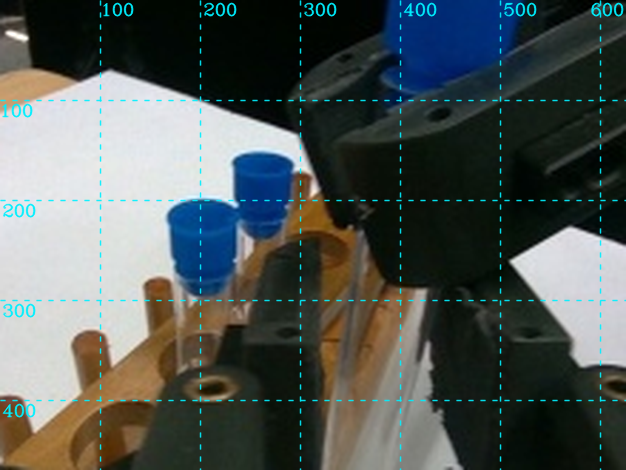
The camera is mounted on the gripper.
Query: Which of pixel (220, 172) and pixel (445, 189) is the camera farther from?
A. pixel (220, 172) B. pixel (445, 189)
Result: A. pixel (220, 172)
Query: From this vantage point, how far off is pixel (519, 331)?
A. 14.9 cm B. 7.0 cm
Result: B. 7.0 cm
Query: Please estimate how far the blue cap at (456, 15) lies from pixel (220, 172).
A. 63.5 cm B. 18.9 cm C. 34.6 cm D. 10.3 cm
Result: C. 34.6 cm
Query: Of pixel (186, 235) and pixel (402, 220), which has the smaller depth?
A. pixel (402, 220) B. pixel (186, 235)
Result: A. pixel (402, 220)
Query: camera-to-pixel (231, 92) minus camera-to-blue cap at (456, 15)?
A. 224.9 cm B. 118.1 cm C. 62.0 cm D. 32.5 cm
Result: B. 118.1 cm
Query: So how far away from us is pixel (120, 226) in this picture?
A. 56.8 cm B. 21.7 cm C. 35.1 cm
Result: C. 35.1 cm
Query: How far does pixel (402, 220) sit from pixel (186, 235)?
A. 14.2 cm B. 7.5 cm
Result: B. 7.5 cm
